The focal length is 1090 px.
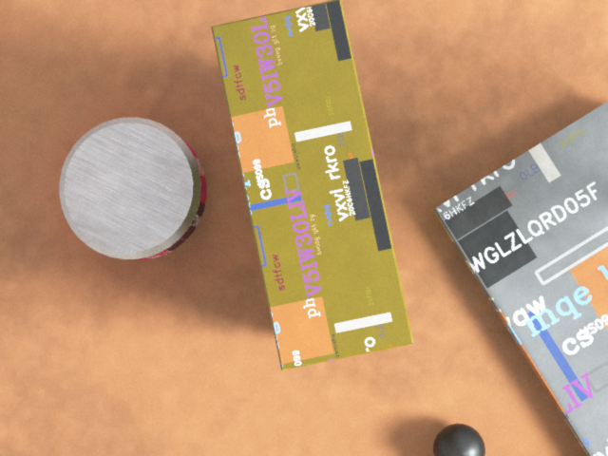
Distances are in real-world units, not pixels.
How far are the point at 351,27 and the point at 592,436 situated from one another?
0.943ft

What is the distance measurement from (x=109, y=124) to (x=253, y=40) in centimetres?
20.5

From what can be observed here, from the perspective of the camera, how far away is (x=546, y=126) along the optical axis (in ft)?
2.20

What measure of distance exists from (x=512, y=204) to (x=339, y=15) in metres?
0.23

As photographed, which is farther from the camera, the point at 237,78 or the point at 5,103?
the point at 5,103

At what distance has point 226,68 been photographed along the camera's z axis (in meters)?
0.47

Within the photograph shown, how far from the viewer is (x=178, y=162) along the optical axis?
2.111ft

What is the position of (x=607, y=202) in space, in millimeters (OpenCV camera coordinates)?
(181, -15, 649)

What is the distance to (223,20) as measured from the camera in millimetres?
682

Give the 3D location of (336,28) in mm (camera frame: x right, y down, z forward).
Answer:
(14, -85, 465)

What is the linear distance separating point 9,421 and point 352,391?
0.21m

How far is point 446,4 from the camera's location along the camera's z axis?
67.6 cm

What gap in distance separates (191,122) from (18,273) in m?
0.14

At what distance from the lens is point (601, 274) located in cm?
64.7

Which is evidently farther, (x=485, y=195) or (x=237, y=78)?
(x=485, y=195)

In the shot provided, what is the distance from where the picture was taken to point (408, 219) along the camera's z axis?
671mm

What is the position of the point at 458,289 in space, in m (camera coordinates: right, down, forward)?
(0.095, 0.038, 0.668)

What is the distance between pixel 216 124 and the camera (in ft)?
2.23

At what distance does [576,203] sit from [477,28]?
0.12 m

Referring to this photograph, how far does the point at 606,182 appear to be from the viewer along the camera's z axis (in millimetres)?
650
